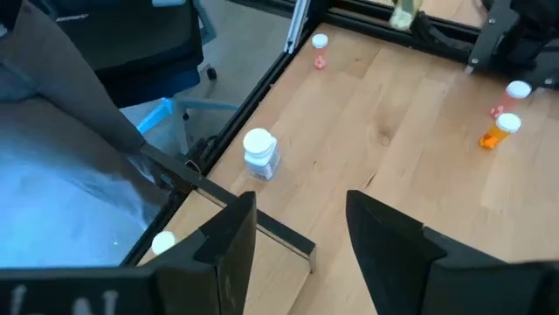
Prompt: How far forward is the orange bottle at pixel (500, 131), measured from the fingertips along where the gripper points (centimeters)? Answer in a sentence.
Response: Depth-wise, along the approach, the orange bottle at pixel (500, 131) lies in front of the fingers by 28.0 cm.

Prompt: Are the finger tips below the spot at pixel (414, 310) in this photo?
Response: No.

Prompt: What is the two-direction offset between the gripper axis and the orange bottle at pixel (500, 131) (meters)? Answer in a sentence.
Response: To line the gripper up with the orange bottle at pixel (500, 131) in its own frame, it should move 0.298 m to the right and 0.050 m down.

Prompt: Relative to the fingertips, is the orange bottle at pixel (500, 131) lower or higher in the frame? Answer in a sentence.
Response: The orange bottle at pixel (500, 131) is higher in the frame.

